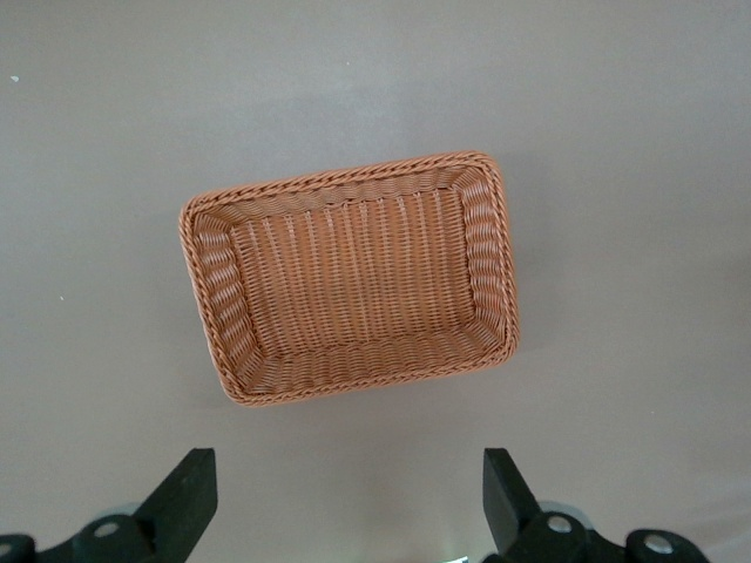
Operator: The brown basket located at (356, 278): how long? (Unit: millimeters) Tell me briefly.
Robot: The object referred to as the brown basket located at (356, 278) is roughly 340 millimeters long.
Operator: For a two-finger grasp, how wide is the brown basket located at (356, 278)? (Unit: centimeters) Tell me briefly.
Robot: Side to side, the width of the brown basket located at (356, 278) is about 24.2 centimeters.
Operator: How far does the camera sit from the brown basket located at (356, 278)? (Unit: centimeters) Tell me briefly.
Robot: In camera coordinates, the brown basket located at (356, 278) has a depth of 54.9 centimeters.
